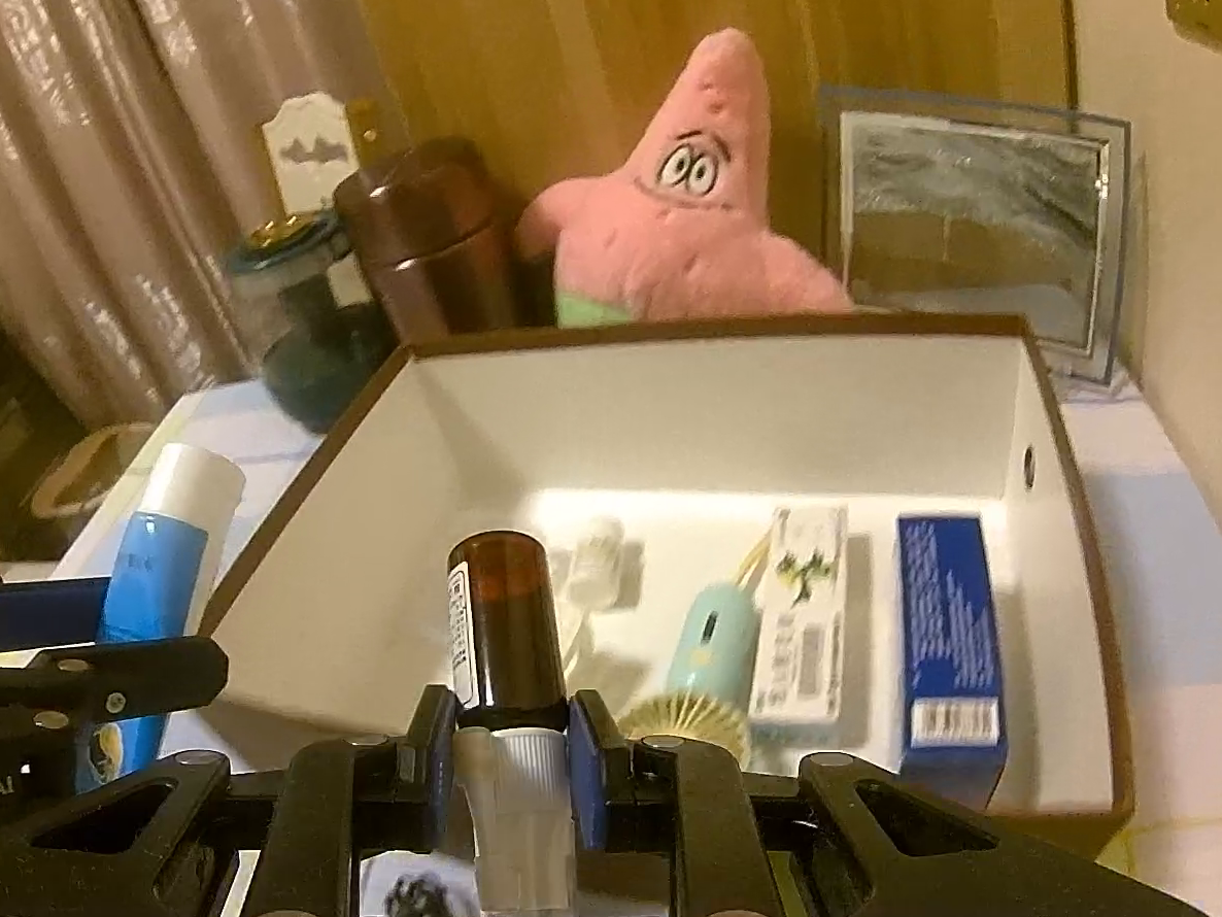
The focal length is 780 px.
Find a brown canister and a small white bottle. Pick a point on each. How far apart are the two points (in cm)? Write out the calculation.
Brown canister: pixel (423, 216), depth ≈ 48.3 cm
Small white bottle: pixel (596, 566), depth ≈ 39.5 cm
Gap across the image ≈ 24.8 cm
Depth gap = 48.3 - 39.5 = 8.8 cm
Total distance = √(gap across the image² + depth gap²) = √(24.8² + 8.8²) = 26.3 cm
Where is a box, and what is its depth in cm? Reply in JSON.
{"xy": [956, 743], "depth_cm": 22.5}
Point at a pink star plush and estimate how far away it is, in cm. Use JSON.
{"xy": [670, 236], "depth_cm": 43.6}
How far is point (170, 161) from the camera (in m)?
1.401
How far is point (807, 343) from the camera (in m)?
0.351
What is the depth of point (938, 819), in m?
0.071
